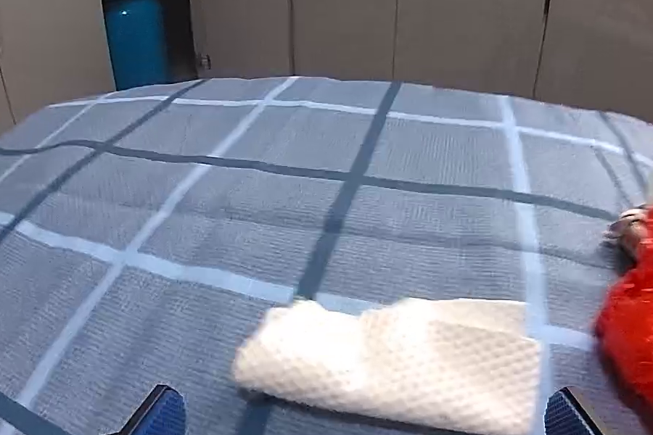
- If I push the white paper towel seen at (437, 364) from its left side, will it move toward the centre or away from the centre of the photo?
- Away from the centre.
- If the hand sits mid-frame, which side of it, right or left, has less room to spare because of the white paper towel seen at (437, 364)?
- Right.
